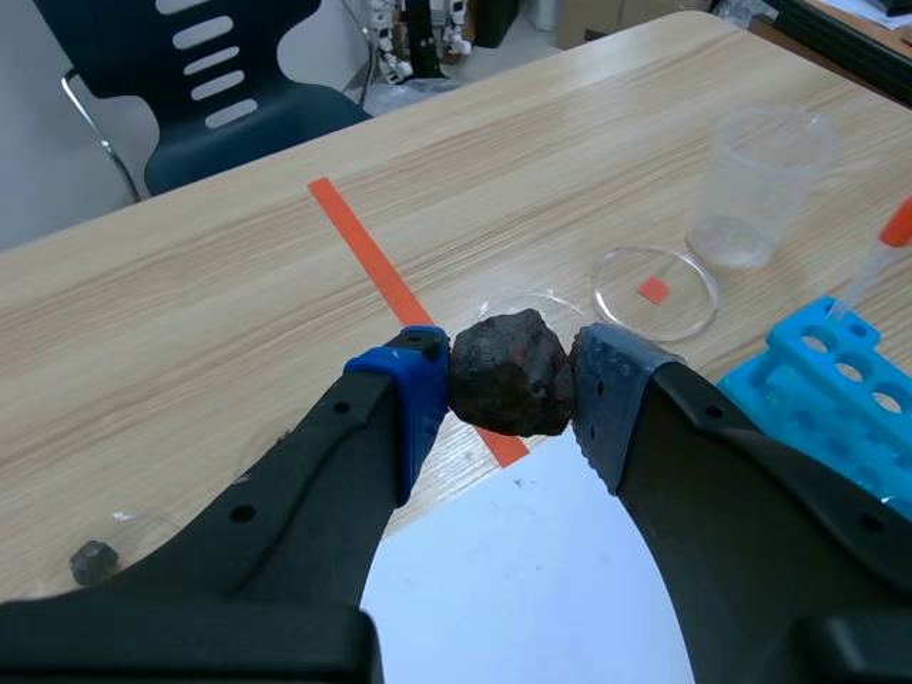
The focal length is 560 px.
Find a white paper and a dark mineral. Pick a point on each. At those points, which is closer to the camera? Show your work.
White paper: at (527, 580), depth ≈ 30.1 cm
Dark mineral: at (510, 376), depth ≈ 13.0 cm
Depths: 13.0 < 30.1
Closer to the camera: dark mineral
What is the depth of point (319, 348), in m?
0.399
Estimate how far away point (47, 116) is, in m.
0.896
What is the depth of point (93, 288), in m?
0.441
